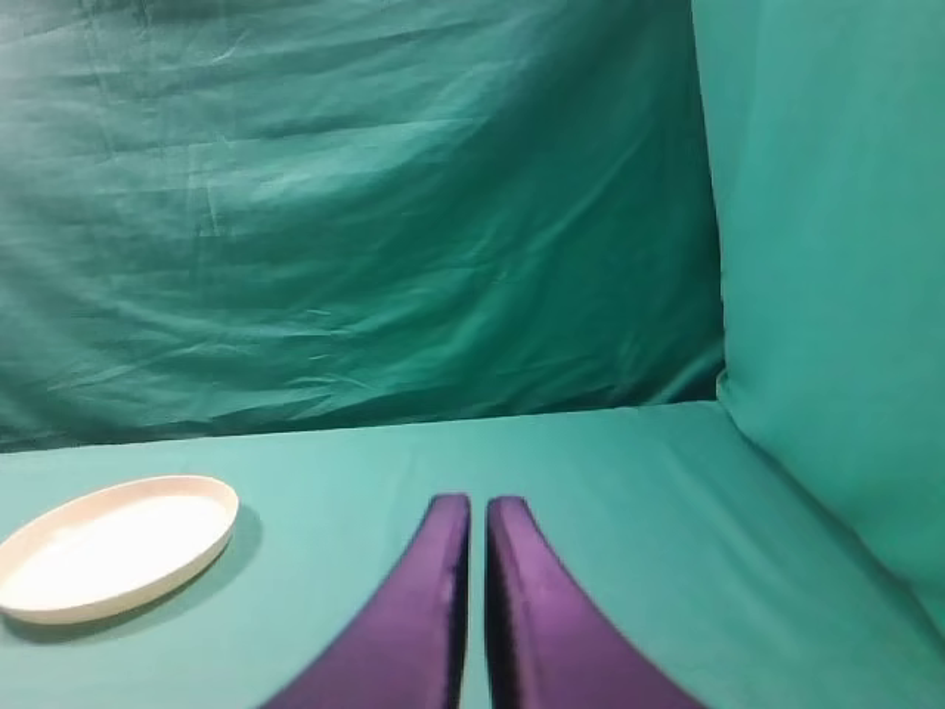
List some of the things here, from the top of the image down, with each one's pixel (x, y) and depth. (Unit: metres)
- green cloth backdrop: [826, 121]; 0.449 m
- green cloth backdrop: [220, 216]; 0.750 m
- beige plate: [110, 551]; 0.589 m

